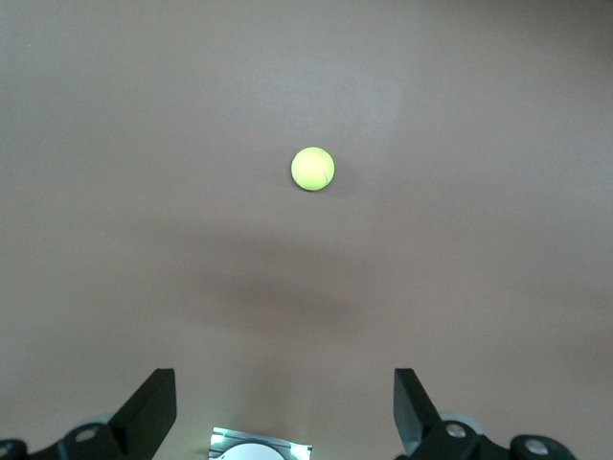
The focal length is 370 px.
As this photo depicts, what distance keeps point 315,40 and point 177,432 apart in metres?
0.744

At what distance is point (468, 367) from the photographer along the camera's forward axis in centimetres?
69.4

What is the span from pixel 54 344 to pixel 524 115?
0.908 meters

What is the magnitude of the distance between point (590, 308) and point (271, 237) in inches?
23.45

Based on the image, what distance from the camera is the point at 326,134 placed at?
60.3 centimetres

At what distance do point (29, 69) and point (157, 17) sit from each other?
0.217 m

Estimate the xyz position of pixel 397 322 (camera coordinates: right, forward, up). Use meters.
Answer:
(0.160, 0.672, -0.160)

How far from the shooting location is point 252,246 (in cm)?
63.9

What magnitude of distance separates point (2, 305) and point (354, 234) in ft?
2.077

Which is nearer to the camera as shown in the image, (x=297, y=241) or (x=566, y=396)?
(x=297, y=241)

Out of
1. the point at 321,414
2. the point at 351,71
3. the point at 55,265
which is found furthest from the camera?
the point at 321,414

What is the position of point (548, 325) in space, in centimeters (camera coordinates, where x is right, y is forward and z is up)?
(44.1, 68.0, -16.8)

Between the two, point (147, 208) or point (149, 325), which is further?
point (149, 325)

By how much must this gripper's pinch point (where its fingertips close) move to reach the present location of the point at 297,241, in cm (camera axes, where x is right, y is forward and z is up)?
(-1.0, 47.4, 5.1)

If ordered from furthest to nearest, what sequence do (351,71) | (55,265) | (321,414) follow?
1. (321,414)
2. (55,265)
3. (351,71)

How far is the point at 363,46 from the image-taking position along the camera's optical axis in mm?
577

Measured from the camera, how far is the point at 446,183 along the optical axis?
623 mm

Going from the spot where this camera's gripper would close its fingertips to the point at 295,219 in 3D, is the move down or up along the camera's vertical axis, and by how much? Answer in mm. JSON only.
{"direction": "up", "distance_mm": 86}

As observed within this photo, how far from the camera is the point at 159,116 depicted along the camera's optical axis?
592mm

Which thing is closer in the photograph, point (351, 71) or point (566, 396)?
point (351, 71)

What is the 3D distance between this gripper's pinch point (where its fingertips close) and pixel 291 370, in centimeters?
55.7

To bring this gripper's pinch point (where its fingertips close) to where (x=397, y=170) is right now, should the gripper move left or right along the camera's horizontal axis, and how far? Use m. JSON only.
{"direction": "right", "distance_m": 0.157}

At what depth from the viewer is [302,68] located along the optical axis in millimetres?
582

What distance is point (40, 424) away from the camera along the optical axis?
70.0cm

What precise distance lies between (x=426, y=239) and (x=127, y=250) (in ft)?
1.691

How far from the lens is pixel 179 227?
0.629 m

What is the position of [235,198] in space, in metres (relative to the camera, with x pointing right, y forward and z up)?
(-0.124, 0.622, 0.059)
